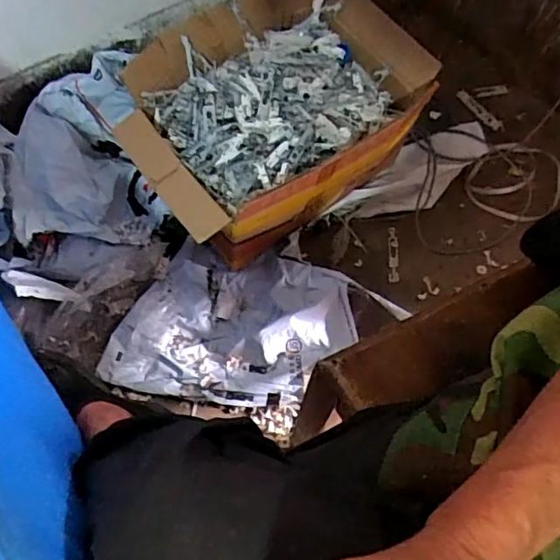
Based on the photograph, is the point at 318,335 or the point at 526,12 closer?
the point at 318,335

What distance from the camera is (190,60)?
939 millimetres

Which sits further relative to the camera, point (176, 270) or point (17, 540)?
point (176, 270)

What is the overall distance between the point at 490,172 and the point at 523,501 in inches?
37.72

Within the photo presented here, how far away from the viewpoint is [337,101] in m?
0.968

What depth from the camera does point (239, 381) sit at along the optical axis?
0.934 metres

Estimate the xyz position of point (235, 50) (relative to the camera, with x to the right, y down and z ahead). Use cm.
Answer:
(-8.1, -42.0, 98.4)

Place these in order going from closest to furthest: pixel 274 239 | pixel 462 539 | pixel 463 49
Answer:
pixel 462 539, pixel 274 239, pixel 463 49

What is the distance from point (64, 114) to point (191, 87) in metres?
0.220

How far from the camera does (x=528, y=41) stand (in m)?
1.150

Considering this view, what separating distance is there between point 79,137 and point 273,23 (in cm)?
43.6

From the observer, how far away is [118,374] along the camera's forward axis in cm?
94.0

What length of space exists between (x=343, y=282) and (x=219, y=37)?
1.607ft

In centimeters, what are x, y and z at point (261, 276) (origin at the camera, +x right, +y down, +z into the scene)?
(-3.4, -0.7, 100.7)

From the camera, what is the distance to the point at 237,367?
0.952m

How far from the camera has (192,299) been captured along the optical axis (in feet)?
3.304

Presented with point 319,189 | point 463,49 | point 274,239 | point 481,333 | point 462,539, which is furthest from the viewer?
point 463,49

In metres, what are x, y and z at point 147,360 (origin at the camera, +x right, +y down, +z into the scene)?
(-0.232, 0.140, 0.958)

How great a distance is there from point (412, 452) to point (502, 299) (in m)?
0.255

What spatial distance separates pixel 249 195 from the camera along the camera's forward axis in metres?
0.887

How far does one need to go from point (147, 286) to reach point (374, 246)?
1.442 feet

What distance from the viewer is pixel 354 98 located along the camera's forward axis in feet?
3.203

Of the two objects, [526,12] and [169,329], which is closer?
[169,329]
